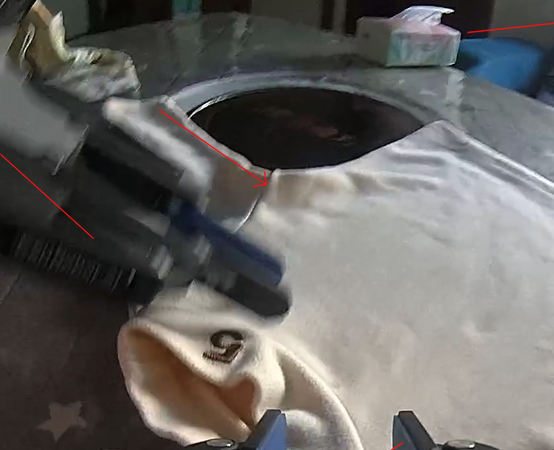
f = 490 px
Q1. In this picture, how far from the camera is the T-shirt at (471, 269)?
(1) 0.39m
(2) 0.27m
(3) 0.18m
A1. 2

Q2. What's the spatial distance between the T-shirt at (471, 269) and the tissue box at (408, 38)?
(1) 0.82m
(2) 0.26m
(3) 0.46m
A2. 3

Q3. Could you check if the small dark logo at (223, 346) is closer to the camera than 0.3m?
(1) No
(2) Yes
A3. 2

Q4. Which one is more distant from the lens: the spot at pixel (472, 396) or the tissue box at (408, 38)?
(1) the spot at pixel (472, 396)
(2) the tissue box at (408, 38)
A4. 2

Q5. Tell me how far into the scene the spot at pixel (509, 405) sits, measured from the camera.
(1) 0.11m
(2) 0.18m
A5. 2

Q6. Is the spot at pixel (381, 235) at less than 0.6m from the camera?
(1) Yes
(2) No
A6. 1

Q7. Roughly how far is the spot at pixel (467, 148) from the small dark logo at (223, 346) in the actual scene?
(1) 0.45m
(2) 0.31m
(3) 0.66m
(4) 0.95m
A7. 2

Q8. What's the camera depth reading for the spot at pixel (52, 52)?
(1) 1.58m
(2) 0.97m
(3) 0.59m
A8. 3

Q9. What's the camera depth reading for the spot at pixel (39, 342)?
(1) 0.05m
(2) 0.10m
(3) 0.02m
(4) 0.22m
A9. 4

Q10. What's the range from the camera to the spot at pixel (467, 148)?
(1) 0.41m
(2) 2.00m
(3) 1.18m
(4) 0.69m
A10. 1

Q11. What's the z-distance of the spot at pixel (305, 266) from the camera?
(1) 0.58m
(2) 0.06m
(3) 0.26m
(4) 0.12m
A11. 3

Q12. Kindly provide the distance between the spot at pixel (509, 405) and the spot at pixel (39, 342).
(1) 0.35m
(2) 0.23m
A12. 2

